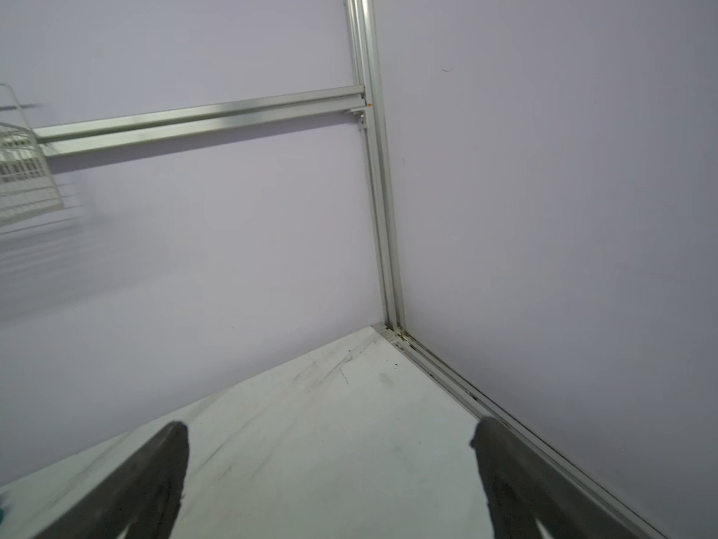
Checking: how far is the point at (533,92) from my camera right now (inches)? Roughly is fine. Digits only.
12
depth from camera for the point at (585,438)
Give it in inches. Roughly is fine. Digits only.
13
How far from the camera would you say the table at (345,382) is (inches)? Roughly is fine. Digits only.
19
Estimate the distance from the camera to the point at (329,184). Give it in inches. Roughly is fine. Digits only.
20
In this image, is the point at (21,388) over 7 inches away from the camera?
yes
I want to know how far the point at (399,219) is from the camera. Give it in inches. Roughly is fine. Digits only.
21
